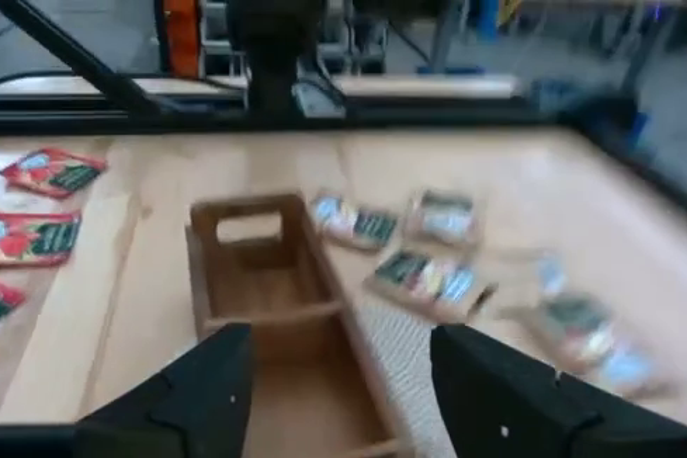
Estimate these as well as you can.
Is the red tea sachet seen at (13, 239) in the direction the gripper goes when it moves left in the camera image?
yes
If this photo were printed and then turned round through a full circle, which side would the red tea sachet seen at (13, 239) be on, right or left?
left
